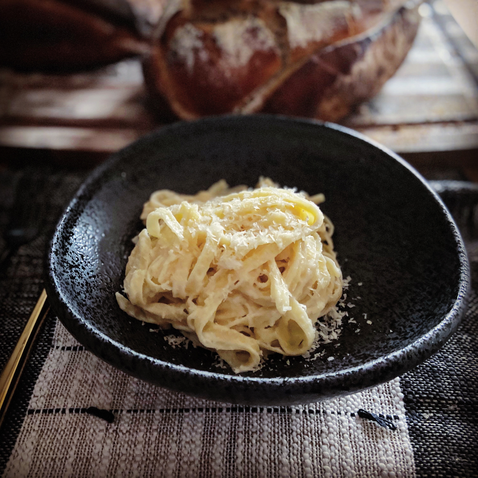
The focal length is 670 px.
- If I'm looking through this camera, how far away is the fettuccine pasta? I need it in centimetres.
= 34.0
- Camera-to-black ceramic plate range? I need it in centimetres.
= 39.6
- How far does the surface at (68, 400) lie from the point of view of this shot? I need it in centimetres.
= 34.7
